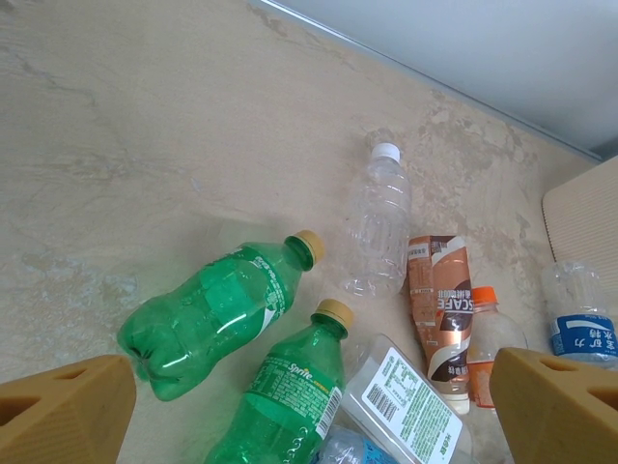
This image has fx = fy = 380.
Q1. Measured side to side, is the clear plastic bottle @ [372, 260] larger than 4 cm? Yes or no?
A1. Yes

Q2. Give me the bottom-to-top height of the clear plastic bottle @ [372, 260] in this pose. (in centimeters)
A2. Roughly 6.2 cm

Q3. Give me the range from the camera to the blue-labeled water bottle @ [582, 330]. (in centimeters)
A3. Roughly 44.1 cm

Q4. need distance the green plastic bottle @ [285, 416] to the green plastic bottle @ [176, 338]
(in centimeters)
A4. Roughly 8.2 cm

